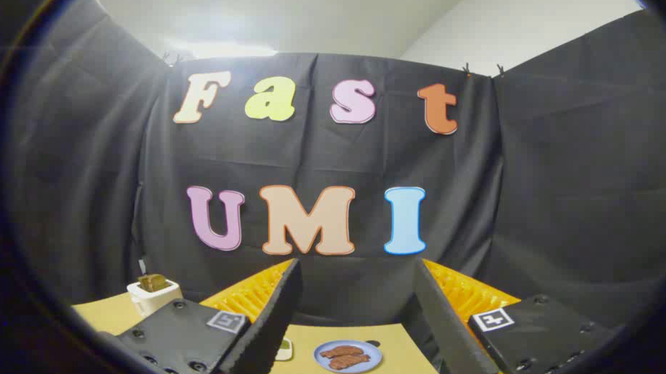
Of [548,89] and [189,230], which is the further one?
[189,230]

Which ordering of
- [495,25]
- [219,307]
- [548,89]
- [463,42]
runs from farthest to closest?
[463,42] > [495,25] > [548,89] > [219,307]

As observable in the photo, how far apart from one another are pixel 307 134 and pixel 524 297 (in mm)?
1158

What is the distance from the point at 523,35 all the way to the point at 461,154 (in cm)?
82.3

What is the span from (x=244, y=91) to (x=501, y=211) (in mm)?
1318

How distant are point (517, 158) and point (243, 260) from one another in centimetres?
124.9

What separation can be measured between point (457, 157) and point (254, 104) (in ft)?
3.057

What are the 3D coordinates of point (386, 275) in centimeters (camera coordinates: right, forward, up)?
(19.5, 84.5, -40.1)

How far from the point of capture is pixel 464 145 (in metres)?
0.896

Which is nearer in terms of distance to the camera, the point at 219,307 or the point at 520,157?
the point at 219,307

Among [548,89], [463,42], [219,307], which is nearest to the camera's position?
[219,307]

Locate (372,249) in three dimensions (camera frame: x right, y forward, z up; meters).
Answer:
(0.145, 0.869, -0.279)

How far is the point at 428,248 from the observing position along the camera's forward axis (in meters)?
0.840

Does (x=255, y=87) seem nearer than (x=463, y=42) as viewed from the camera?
Yes

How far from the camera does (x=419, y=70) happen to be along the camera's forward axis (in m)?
0.951

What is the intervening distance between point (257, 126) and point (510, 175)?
3.649 ft

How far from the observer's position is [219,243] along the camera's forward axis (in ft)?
3.037

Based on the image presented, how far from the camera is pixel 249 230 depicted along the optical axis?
916mm

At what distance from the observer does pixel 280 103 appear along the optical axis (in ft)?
3.134

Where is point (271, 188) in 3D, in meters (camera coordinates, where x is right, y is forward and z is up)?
(-0.243, 0.917, -0.011)

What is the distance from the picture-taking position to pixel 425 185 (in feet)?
2.897

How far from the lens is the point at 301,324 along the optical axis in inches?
33.90

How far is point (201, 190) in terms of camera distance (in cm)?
94.9
